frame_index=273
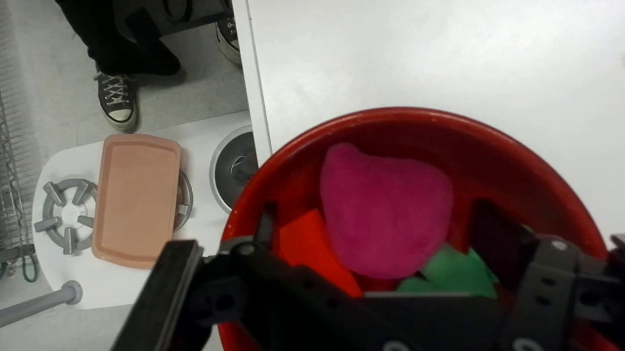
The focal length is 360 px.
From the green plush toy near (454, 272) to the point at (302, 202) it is 8.1 cm.
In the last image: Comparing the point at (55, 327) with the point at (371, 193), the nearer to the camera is the point at (371, 193).
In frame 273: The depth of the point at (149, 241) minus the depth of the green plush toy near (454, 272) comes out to 44.9 cm.
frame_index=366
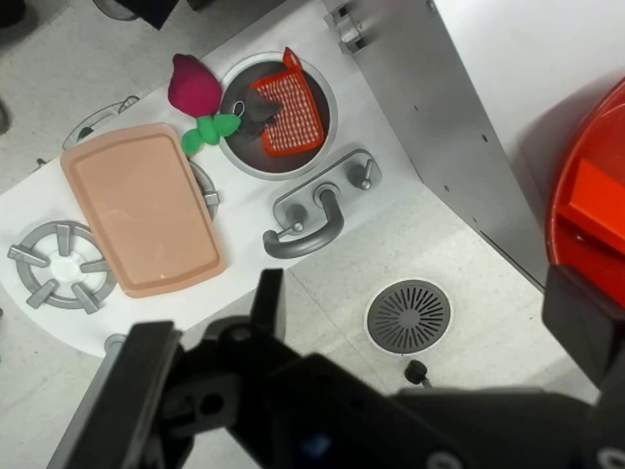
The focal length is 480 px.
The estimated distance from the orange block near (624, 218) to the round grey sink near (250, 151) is 48.9 cm.
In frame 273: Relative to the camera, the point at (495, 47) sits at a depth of 19.9 cm.
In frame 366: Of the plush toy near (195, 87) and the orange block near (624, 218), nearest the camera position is the orange block.
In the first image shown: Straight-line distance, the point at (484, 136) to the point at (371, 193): 5.4 cm.
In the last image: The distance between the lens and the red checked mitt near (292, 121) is 64.4 cm.
